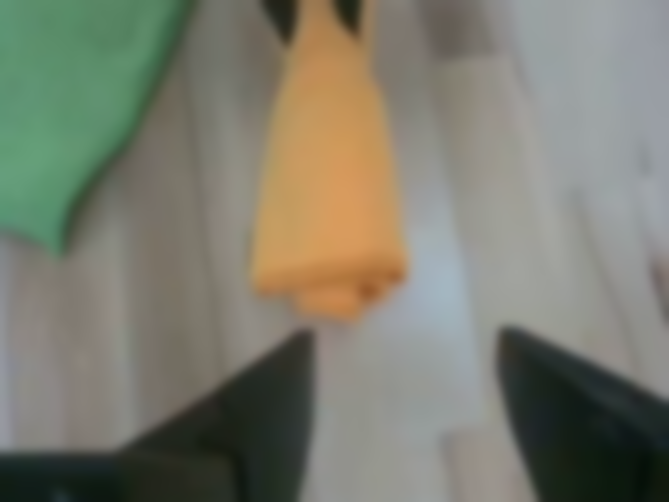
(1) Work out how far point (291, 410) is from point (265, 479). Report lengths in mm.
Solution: 14
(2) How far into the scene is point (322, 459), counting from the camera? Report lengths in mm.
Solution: 181
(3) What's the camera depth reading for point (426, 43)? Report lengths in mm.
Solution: 210
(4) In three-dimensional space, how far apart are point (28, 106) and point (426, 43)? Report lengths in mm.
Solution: 162
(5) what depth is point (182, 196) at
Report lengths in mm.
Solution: 198
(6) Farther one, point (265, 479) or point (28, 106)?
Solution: point (28, 106)
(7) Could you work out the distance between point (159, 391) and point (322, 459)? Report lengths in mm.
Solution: 65
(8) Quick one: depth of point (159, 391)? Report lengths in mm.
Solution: 185
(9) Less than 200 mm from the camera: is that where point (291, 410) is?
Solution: yes
